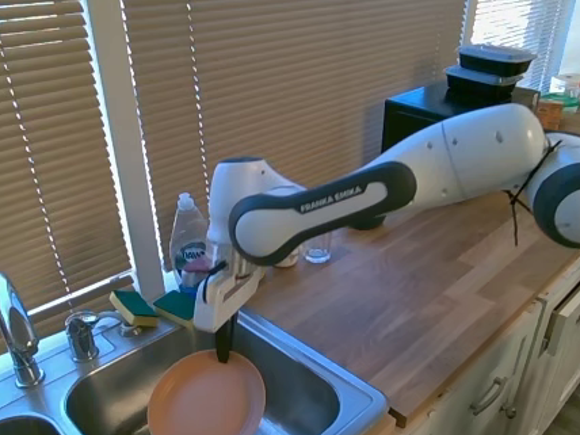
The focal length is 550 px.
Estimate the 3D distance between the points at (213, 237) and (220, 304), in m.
0.106
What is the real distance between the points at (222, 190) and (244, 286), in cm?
18.6
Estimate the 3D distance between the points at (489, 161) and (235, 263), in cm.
39.9
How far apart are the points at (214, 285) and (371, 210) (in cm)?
26.8
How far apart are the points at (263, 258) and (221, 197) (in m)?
0.144
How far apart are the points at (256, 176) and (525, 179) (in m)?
0.375
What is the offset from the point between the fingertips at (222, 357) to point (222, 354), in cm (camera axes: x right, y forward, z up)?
0.1, -1.1, 0.7
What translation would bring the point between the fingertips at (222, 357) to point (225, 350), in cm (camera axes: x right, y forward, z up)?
0.7, -1.7, 1.5
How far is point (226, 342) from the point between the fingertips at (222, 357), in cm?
4.1
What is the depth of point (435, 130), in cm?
71.8
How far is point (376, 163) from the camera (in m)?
0.714
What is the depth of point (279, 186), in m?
0.829
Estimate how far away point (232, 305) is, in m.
0.891
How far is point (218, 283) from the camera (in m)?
0.824
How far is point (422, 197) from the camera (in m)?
0.715
